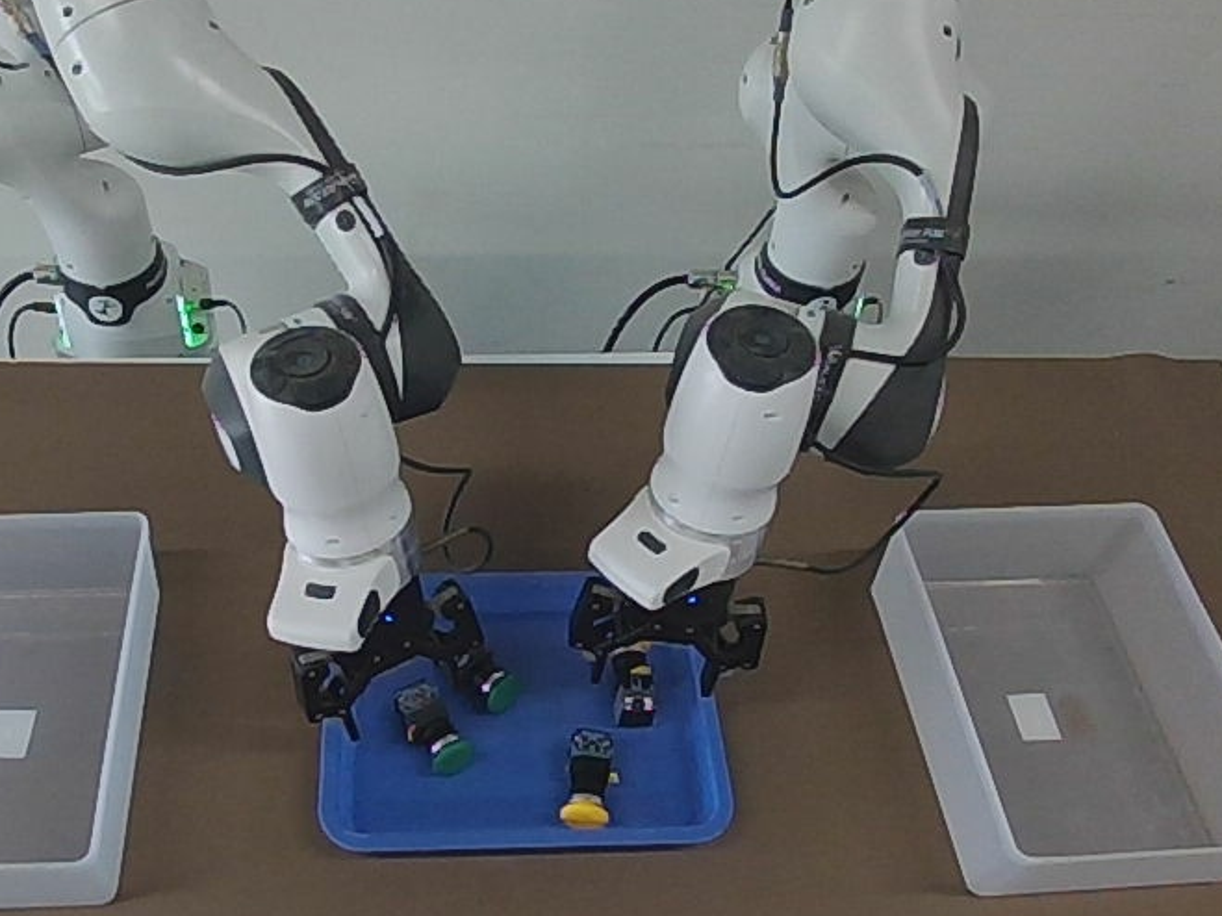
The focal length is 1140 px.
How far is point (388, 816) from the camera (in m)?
0.933
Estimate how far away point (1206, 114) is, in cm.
175.6
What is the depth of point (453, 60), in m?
1.625
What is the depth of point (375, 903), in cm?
89.1
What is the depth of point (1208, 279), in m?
2.012
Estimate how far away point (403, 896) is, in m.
0.895
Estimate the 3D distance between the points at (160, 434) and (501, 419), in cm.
35.4
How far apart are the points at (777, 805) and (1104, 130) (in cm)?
140.6
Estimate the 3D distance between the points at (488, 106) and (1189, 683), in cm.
122.0
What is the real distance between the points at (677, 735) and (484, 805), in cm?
17.9
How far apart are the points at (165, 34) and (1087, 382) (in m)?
1.022
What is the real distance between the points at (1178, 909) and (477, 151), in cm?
137.0
